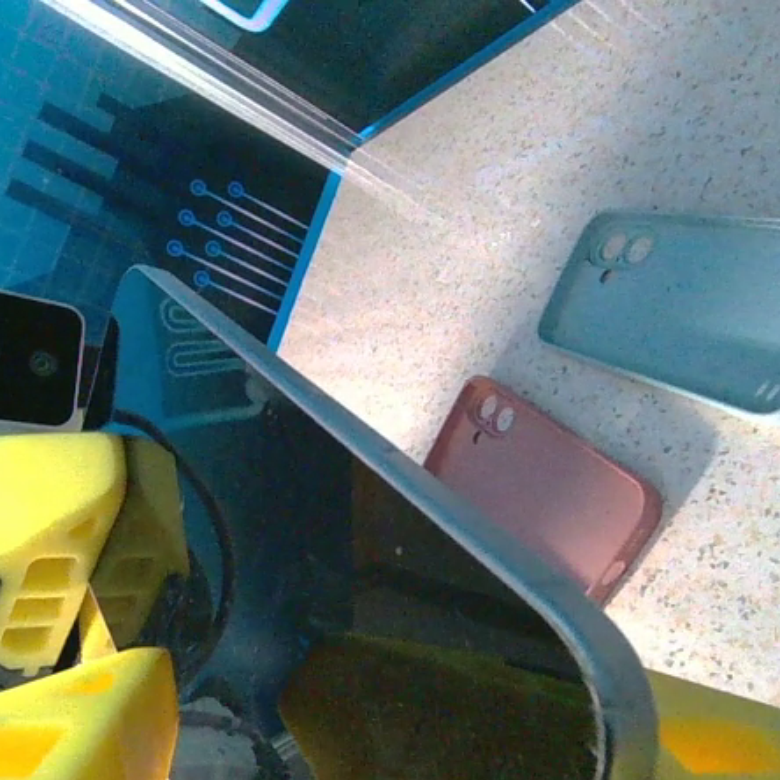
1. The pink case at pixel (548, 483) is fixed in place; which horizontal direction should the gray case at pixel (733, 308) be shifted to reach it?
Left.
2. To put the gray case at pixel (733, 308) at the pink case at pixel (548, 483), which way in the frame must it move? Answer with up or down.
Down.
